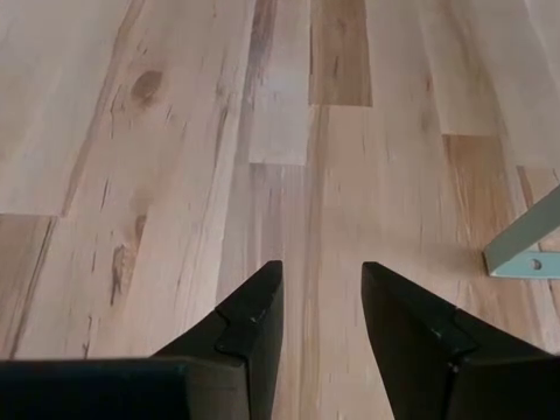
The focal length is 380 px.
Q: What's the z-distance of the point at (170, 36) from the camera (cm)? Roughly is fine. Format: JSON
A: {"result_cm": 28}
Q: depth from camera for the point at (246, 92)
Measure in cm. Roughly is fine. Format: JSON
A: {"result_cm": 26}
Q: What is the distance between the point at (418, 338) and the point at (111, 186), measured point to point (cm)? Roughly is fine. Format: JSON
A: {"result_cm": 20}
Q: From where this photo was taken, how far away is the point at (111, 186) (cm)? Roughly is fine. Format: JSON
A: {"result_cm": 23}
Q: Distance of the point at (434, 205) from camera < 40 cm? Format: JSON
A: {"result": true}
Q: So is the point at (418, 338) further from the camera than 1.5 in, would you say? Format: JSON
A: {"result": true}
